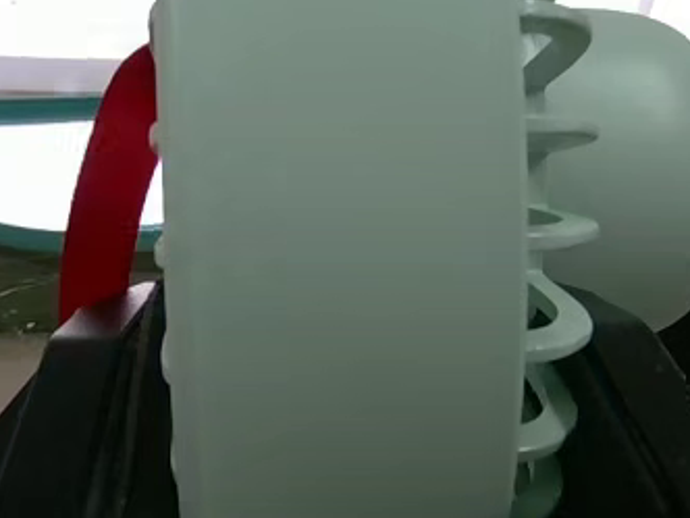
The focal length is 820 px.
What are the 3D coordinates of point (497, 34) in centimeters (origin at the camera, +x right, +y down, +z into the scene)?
(1.1, -1.6, 5.9)

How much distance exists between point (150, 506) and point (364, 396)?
0.062 feet

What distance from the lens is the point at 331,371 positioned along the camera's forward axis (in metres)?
0.058

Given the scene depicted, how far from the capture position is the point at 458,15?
0.058 metres

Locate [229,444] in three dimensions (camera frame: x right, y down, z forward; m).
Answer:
(-0.008, 0.013, 0.058)

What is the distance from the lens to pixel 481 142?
5.9 cm

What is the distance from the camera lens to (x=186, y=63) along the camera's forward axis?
55 mm

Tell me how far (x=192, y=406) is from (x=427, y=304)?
0.018 meters

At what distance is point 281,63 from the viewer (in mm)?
56

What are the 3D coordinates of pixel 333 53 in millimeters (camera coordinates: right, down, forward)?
(-1, -14, 57)

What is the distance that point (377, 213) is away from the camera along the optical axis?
2.26 inches

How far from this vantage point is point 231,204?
5.6 cm

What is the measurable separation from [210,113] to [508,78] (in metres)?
0.021

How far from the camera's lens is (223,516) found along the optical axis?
5.9 cm

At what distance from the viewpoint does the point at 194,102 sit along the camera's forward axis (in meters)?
0.055
